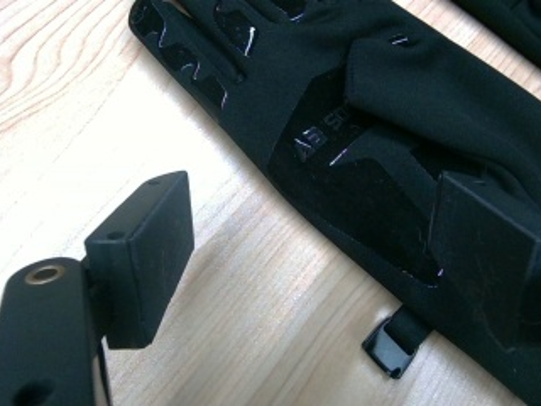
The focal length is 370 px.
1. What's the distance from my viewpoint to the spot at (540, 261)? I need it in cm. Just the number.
6.5
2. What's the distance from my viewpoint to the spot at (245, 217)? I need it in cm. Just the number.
12.2
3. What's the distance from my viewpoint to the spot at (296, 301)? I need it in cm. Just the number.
11.3
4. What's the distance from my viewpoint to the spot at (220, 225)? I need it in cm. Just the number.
12.0
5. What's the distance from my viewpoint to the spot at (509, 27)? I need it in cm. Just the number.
16.4
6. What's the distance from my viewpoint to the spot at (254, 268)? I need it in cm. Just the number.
11.6
